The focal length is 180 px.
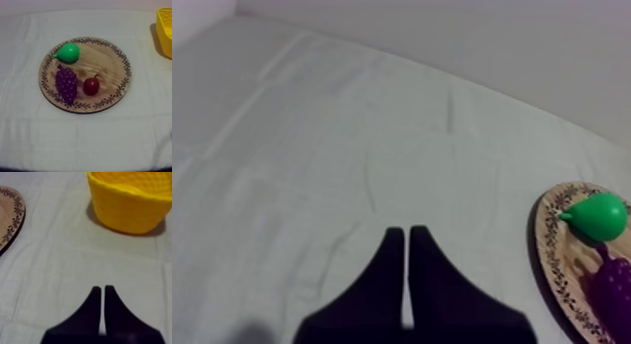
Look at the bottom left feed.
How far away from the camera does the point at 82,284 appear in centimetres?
27.9

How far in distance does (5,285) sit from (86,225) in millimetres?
197

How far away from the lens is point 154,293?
274 millimetres

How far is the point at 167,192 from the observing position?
35.9 centimetres

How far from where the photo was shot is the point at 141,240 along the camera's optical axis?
13.56 inches

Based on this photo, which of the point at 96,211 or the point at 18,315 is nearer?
the point at 18,315

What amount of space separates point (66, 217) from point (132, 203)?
0.151 m

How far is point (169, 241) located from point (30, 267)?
0.280 metres

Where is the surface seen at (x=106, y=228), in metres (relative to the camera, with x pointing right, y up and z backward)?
(0.042, 0.060, -0.359)

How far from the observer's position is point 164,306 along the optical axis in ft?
0.851

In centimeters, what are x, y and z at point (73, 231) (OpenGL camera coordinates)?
(-2.4, 5.3, -35.0)

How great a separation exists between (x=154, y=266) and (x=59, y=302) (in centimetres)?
18.1

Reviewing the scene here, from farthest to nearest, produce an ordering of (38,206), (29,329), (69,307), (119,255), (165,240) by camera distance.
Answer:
(38,206)
(165,240)
(119,255)
(69,307)
(29,329)

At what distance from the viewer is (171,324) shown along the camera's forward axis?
0.786 ft

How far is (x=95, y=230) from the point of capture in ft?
1.161

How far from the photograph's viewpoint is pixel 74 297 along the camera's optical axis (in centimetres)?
26.5

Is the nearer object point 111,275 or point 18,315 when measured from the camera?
point 18,315

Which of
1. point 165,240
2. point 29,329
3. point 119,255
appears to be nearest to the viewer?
point 29,329

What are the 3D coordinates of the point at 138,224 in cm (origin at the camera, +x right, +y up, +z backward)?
(9.8, 6.4, -32.1)

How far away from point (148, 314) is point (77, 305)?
0.110 m

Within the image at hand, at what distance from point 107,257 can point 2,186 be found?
1.168 ft

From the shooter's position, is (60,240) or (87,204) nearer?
(60,240)

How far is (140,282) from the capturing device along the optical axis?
28.6cm
